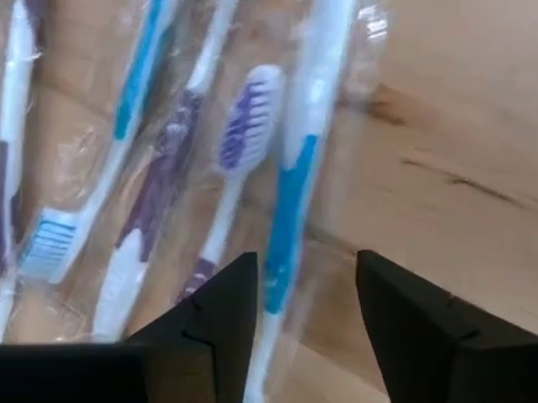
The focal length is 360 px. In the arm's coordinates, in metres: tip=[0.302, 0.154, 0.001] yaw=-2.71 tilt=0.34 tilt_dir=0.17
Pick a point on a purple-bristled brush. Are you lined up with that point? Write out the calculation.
Purple-bristled brush: at (239, 147)
Spot straight below the gripper: (316, 257)
Offset right in the picture ≈ -0.020 m
Offset up in the picture ≈ 0.035 m
Picture right, in the arm's axes = (cos(yaw), sin(yaw)) = (cos(-2.71), sin(-2.71)) = (-0.908, -0.418)
Picture up, in the arm's axes = (-sin(yaw), cos(yaw)) = (0.418, -0.908)
Move = offset right × picture right + offset up × picture up = -0.020 × (-0.908, -0.418) + 0.035 × (0.418, -0.908) = (0.033, -0.023) m
Target = tip + move = (0.302, 0.154) + (0.033, -0.023) = (0.335, 0.131) m
Length of the move = √(0.033² + (-0.023)²) = 0.040 m
Lined up (within 0.02 m)? 0.040 ≥ 0.02, so no
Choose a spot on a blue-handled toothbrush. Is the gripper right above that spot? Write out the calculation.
Blue-handled toothbrush: at (288, 225)
Spot straight below the gripper: (316, 257)
Offset right in the picture ≈ -0.008 m
Offset up in the picture ≈ 0.011 m
Picture right, in the arm's axes = (cos(yaw), sin(yaw)) = (cos(-2.71), sin(-2.71)) = (-0.908, -0.418)
Picture up, in the arm's axes = (-sin(yaw), cos(yaw)) = (0.418, -0.908)
Move = offset right × picture right + offset up × picture up = -0.008 × (-0.908, -0.418) + 0.011 × (0.418, -0.908) = (0.012, -0.007) m
Target = tip + move = (0.302, 0.154) + (0.012, -0.007) = (0.314, 0.147) m
Length of the move = √(0.012² + (-0.007)²) = 0.014 m
Lined up (within 0.02 m)? 0.014 < 0.02, so yes
